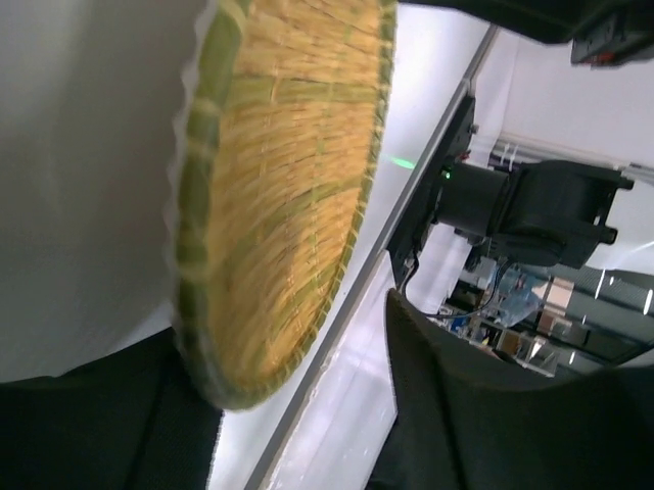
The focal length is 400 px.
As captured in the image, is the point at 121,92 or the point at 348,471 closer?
the point at 121,92

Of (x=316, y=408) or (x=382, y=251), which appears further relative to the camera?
(x=382, y=251)

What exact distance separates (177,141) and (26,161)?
1.61 inches

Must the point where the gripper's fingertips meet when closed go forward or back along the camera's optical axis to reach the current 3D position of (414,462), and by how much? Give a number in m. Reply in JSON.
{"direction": "back", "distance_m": 0.051}

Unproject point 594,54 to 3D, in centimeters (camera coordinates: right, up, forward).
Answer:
(10.5, 7.6, 15.6)

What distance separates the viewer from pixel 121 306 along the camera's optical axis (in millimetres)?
121

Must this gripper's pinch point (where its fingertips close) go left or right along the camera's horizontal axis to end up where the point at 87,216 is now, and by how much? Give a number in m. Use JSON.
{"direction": "left", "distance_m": 0.055}

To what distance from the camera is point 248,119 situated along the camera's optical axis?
0.133 meters

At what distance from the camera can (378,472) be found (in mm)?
837

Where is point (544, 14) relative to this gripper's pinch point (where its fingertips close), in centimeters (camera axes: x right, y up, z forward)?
(9.4, 11.1, 1.1)

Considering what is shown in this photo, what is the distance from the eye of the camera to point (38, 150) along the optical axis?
0.285 feet

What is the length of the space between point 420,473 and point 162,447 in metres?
0.057

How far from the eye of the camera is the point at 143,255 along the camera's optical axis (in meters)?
0.122

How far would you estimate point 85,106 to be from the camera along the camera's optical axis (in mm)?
92

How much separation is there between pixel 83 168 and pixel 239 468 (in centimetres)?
20.9

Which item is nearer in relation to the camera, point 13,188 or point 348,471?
point 13,188

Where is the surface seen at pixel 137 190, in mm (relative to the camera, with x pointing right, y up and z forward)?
(-53, 16, 112)

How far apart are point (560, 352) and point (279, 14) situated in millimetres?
4521

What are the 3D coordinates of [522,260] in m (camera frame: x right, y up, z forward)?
(0.175, -0.011, 0.357)

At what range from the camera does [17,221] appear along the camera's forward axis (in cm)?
8.8

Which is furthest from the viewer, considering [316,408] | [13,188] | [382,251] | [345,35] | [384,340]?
[384,340]

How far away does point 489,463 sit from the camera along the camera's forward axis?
5.9 centimetres

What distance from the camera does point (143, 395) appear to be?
71mm

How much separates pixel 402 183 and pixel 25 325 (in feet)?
0.898

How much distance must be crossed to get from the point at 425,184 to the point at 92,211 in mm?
306

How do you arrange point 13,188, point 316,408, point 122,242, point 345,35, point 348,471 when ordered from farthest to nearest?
point 348,471 → point 316,408 → point 345,35 → point 122,242 → point 13,188

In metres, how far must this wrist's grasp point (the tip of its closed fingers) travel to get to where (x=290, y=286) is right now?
0.030
